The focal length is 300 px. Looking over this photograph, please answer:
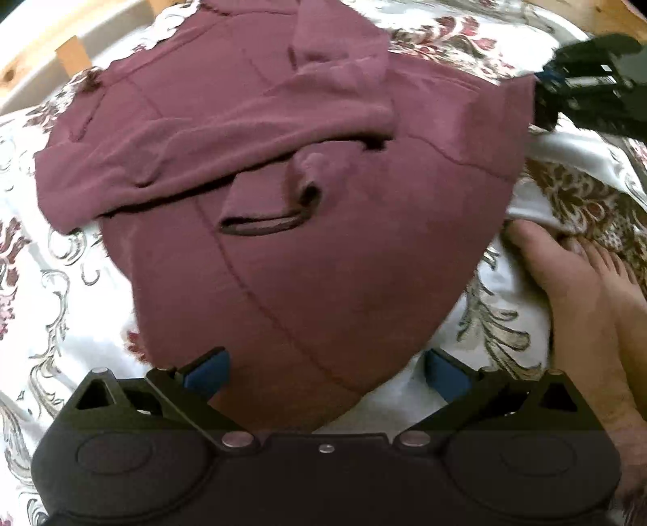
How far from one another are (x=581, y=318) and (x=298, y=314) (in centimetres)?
16.0

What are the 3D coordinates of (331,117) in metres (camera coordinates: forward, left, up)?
(0.193, -0.004, 0.113)

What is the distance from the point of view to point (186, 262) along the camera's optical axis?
182mm

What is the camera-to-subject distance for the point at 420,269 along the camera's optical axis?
0.507 ft

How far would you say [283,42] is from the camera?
27.5 cm

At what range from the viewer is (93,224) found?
21.0 centimetres

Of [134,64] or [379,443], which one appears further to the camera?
[134,64]

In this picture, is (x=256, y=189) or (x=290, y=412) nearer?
(x=290, y=412)

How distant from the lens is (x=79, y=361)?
0.535ft

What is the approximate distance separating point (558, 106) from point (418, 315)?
182mm

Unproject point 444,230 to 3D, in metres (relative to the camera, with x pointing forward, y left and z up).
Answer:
(0.157, -0.065, 0.026)

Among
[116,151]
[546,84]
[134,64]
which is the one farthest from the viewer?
[134,64]

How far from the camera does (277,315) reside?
160 millimetres

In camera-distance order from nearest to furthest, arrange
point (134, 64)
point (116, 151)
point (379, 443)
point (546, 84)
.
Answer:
1. point (379, 443)
2. point (546, 84)
3. point (116, 151)
4. point (134, 64)

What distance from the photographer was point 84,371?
0.159 meters

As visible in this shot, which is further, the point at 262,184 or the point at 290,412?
the point at 262,184

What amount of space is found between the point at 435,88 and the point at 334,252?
8.12 inches

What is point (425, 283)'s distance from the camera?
0.153m

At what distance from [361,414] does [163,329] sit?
0.401 feet

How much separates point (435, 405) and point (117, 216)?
26.0 cm

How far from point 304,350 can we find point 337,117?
157 millimetres

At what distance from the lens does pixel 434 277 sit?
0.502 feet

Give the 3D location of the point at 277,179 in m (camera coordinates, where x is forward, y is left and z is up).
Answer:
(0.196, 0.033, 0.067)
